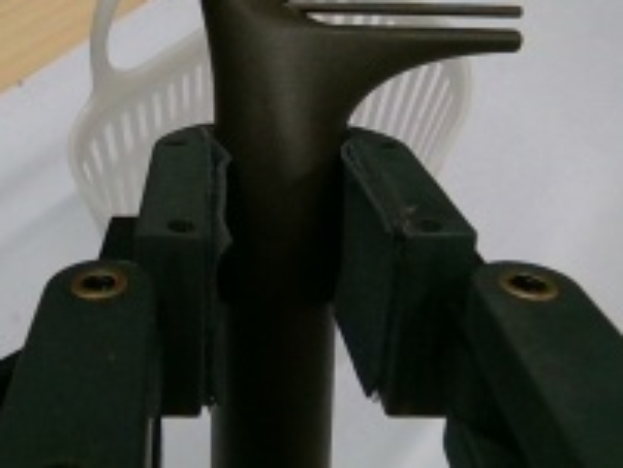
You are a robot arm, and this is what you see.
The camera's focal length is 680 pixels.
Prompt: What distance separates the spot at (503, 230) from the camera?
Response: Looks like 30.7 centimetres.

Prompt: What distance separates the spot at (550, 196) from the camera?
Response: Looks like 32.2 centimetres.

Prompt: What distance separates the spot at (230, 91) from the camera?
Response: Looks like 9.8 centimetres.

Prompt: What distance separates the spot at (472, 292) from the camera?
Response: Looks like 7.7 centimetres.

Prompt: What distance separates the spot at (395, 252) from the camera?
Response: Looks like 8.1 centimetres.

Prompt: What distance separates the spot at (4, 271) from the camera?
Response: Looks like 26.7 centimetres.

